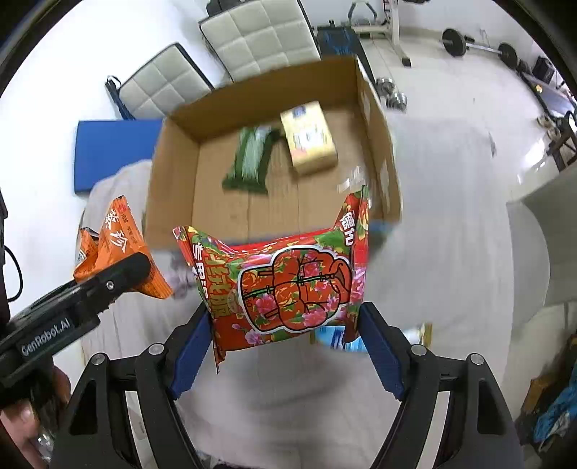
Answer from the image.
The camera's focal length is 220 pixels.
Which one is more distant from the lens: the red flowered snack bag seen at (289, 285) or the cloth-covered table seen at (289, 397)?
the cloth-covered table
Which one is more distant from the lens: the spot at pixel (146, 107) or the spot at pixel (324, 84)?
the spot at pixel (146, 107)
Which one is more distant from the lens: the spot at pixel (122, 264) or the spot at pixel (250, 407)?
the spot at pixel (250, 407)
need distance the spot at pixel (251, 390) to the cloth-covered table seen at (289, 397)
2.5 inches
Quick check: how far is the red flowered snack bag seen at (289, 285) from the spot at pixel (122, 264)?
4.2 inches
Checking: how far is the spot at pixel (250, 407) from the spot at pixel (331, 403)?
5.4 inches
